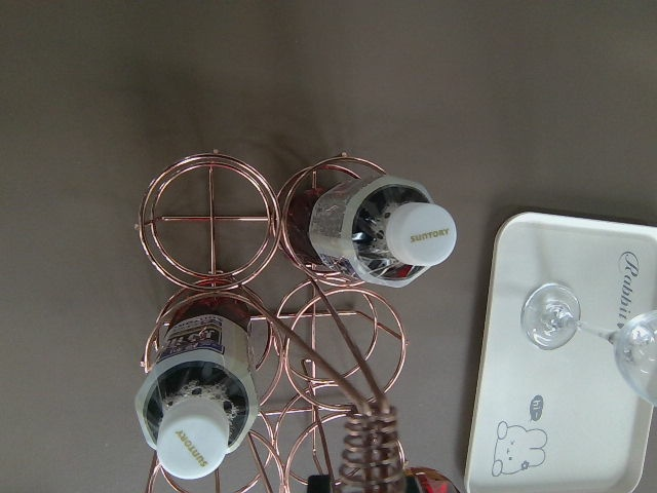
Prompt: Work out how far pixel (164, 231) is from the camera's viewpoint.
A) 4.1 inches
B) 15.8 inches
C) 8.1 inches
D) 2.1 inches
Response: B

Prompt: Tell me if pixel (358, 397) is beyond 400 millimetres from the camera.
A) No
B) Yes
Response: A

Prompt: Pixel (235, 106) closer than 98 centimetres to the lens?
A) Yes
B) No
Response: A

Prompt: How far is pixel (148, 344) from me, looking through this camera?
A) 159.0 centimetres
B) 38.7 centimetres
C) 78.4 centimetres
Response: B

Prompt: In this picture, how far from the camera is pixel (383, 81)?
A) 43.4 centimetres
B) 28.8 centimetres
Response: A

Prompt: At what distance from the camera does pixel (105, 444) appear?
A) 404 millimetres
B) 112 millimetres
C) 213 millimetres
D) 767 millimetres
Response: A

